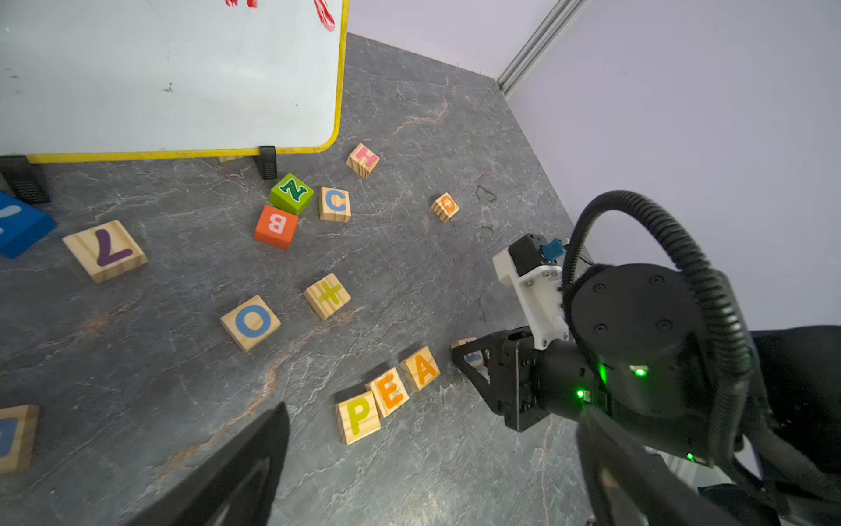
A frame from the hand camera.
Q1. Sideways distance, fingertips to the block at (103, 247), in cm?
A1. Left: 22.2 centimeters

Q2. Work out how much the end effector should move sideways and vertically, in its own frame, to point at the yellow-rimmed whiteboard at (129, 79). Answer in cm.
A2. Left: 20.6 centimeters and up: 10.0 centimeters

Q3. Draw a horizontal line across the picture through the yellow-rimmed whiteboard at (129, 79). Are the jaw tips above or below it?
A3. Below

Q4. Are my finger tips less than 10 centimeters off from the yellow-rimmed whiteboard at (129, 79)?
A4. No

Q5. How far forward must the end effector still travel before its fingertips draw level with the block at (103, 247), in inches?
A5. Approximately 4.9 inches

